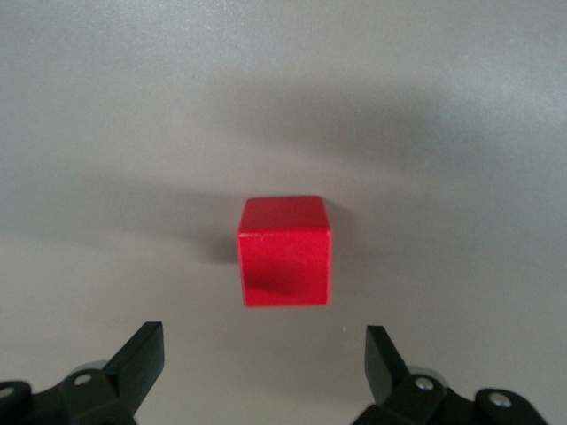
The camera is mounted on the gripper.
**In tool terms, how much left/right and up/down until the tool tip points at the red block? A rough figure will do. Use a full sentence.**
1 cm to the right and 4 cm up should do it.

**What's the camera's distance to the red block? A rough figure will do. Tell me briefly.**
I'd estimate 18 cm.

